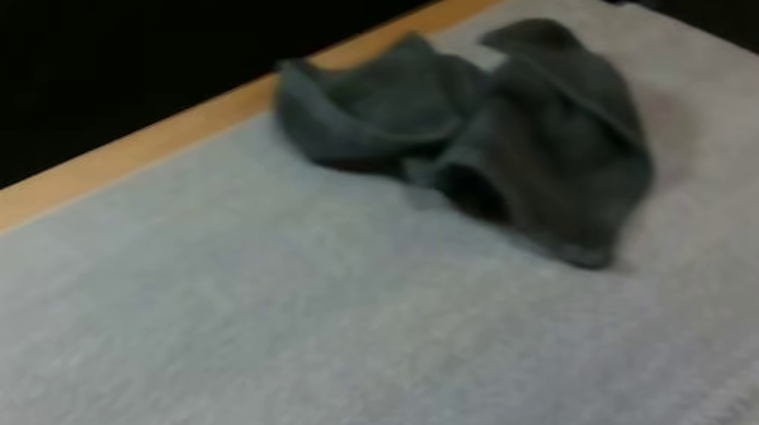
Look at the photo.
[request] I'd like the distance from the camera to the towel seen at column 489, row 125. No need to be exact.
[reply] 0.61 meters
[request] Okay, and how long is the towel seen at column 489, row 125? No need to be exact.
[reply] 0.22 meters
